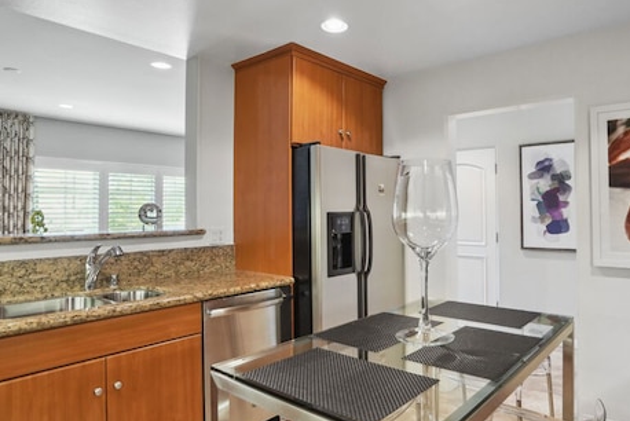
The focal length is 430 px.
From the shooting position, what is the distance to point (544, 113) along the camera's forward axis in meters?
3.91

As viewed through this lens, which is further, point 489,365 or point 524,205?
point 524,205

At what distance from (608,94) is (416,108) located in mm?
1275

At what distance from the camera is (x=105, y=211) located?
6087 mm

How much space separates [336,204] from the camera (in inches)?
107

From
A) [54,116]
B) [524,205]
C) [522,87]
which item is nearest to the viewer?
[522,87]

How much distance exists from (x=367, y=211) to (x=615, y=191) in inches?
58.0

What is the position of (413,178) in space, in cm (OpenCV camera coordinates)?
(31, -10, 131)

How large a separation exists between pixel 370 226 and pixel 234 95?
1.33 metres

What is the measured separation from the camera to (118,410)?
77.9 inches

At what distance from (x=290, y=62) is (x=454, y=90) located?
3.79 ft

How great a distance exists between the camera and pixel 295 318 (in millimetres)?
2744

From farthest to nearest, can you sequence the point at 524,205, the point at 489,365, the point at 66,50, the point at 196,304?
the point at 524,205
the point at 66,50
the point at 196,304
the point at 489,365

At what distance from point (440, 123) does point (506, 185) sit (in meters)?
1.51

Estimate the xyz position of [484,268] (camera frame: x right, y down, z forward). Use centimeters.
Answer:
(176, 61, 430)

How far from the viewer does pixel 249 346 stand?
246 cm

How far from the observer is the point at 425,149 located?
315 cm

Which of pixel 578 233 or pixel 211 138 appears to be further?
pixel 211 138

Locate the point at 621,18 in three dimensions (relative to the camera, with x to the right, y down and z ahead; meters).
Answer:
(1.67, -1.05, 2.22)

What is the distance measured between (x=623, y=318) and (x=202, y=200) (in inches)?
105

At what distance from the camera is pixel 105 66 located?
364cm

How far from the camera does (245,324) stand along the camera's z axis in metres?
2.43
